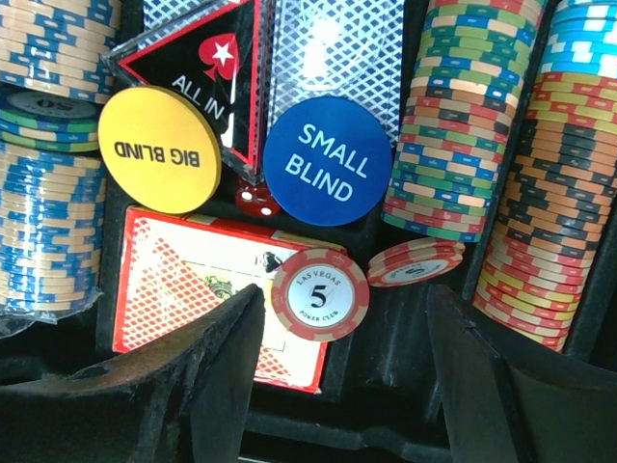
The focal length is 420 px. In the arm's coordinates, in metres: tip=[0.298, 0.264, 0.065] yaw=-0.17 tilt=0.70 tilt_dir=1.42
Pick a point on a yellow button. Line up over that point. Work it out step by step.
Yellow button: at (155, 134)
Where the gripper would land: (349, 277)
Gap right in the image ≈ -0.069 m
Gap up in the image ≈ 0.055 m
Image right, in the arm's axes = (cos(yaw), sin(yaw)) = (cos(-0.17), sin(-0.17)) = (0.986, -0.169)
Image up, in the arm's axes = (-sin(yaw), cos(yaw)) = (0.169, 0.986)
Move = gap right × image right + gap up × image up = -0.069 × (0.986, -0.169) + 0.055 × (0.169, 0.986) = (-0.059, 0.066) m
Target = tip + move = (0.298, 0.264) + (-0.059, 0.066) = (0.239, 0.330) m
Length of the move = √((-0.059)² + 0.066²) = 0.089 m
Lined up before the move (within 0.02 m)? 0.089 ≥ 0.02, so no
